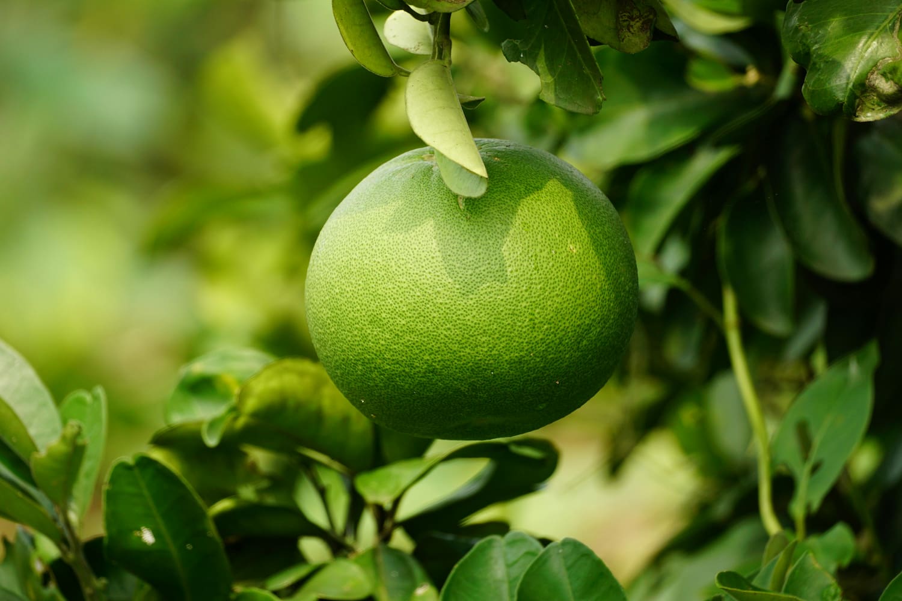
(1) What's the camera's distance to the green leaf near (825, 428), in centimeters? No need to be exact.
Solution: Somewhere near 68 cm.
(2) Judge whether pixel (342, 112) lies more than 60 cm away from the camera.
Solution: Yes
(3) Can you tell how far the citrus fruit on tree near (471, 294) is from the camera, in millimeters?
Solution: About 518 mm.
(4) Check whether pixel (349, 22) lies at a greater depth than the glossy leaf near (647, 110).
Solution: No
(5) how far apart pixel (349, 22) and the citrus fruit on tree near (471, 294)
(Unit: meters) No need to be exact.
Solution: roughly 0.12 m
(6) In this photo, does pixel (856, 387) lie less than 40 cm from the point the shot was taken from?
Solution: No
